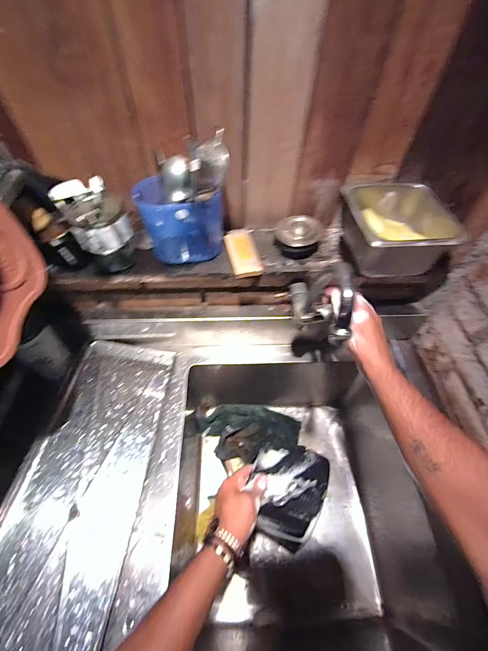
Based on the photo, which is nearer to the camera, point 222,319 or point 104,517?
point 104,517

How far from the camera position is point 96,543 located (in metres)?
0.45

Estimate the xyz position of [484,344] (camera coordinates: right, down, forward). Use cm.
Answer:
(41.9, 3.2, 49.7)

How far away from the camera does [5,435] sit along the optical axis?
1.928ft

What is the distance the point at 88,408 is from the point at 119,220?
36.8 centimetres

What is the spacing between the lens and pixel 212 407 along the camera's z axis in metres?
0.87

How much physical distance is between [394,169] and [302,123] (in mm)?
190

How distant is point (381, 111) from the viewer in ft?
1.45

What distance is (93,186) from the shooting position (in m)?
0.35

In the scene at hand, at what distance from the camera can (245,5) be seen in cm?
34.3

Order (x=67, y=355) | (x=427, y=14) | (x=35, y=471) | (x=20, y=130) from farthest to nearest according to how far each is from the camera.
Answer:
1. (x=67, y=355)
2. (x=35, y=471)
3. (x=20, y=130)
4. (x=427, y=14)

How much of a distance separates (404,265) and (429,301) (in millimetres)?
147

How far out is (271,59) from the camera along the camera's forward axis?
1.250 ft

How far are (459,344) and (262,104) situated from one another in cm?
55.7

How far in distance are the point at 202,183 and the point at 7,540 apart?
62.3 centimetres

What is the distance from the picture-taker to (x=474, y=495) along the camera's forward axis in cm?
27.8

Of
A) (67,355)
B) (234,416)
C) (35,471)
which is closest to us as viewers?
(35,471)

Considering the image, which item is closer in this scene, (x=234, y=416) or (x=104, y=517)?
(x=104, y=517)

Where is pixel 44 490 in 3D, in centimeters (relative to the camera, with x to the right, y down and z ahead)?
(-33.5, 27.7, 48.0)

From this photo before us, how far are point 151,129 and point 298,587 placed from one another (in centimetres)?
99.4

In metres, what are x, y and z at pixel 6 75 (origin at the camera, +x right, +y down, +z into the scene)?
(-0.328, -0.344, 0.393)

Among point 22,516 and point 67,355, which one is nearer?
point 22,516

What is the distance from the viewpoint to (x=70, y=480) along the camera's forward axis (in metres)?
0.49
